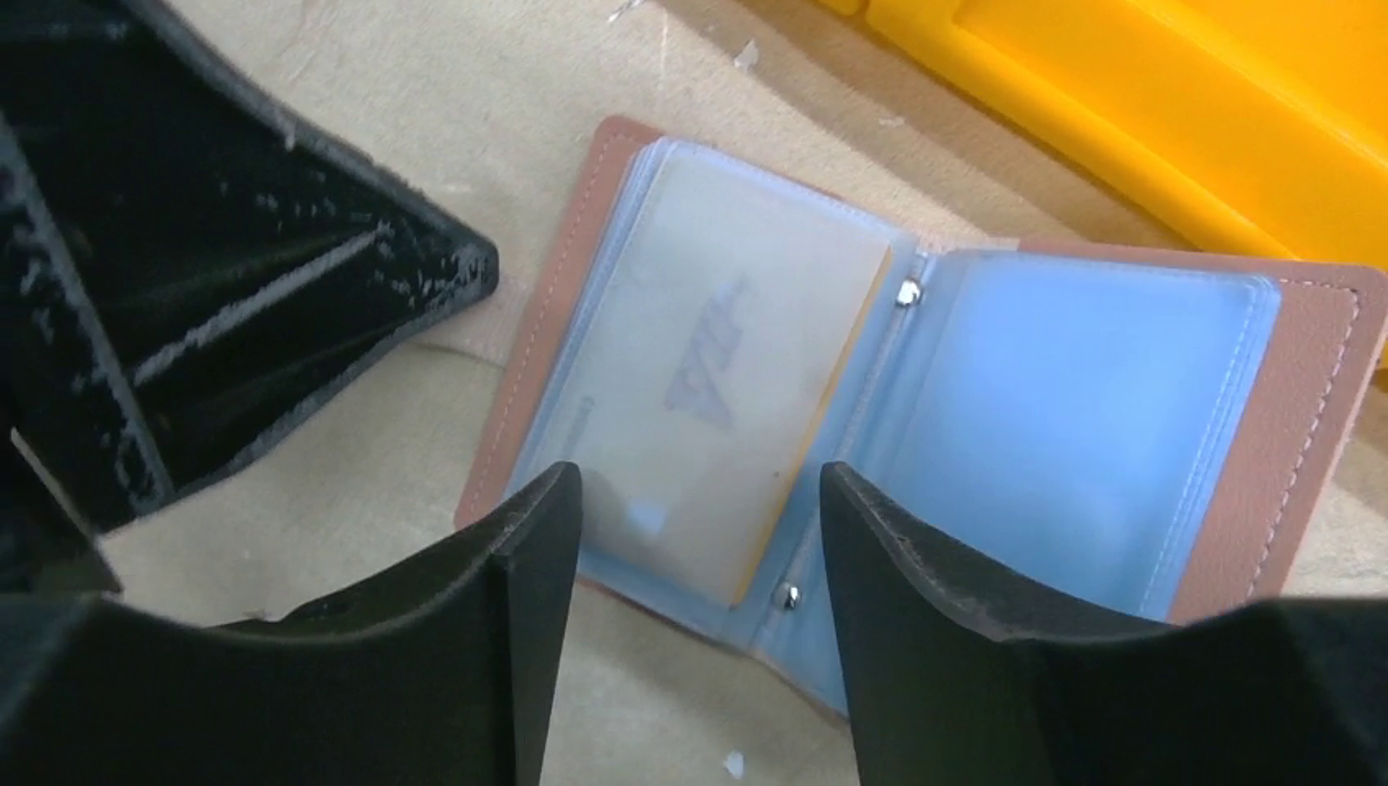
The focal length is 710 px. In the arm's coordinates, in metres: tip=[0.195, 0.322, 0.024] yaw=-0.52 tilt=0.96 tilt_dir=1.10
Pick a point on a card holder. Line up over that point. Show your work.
Card holder: pixel (1310, 426)
Spot straight below the gripper: (702, 476)
Gap right in the picture ≈ 0.094 m
Gap up in the picture ≈ 0.010 m
Picture right, in the arm's axes = (cos(yaw), sin(yaw)) = (cos(-0.52), sin(-0.52)) = (0.868, -0.497)
Picture up, in the arm's axes = (-sin(yaw), cos(yaw)) = (0.497, 0.868)
Move = gap right × picture right + gap up × picture up = 0.094 × (0.868, -0.497) + 0.010 × (0.497, 0.868) = (0.087, -0.038) m
Target = tip + move = (0.195, 0.322) + (0.087, -0.038) = (0.282, 0.284) m
Distance to move = √(0.087² + (-0.038)²) = 0.095 m
Already lined up (within 0.02 m)? 0.095 ≥ 0.02, so no
